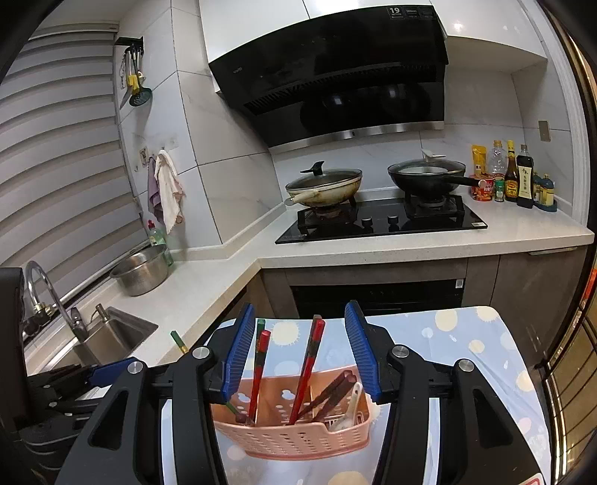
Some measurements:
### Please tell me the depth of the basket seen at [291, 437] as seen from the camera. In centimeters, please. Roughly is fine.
18 centimeters

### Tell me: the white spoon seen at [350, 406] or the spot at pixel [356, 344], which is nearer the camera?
the spot at pixel [356, 344]

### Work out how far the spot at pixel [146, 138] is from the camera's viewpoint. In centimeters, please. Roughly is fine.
72 centimeters

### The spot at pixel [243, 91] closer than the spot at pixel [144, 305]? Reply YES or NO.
NO

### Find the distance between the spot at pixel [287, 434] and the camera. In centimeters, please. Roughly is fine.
18 centimeters

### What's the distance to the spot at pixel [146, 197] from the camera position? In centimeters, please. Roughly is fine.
86 centimeters

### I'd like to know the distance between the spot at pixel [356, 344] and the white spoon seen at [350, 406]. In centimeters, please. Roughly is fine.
21 centimeters

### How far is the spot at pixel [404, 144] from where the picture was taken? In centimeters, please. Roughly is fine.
95 centimeters

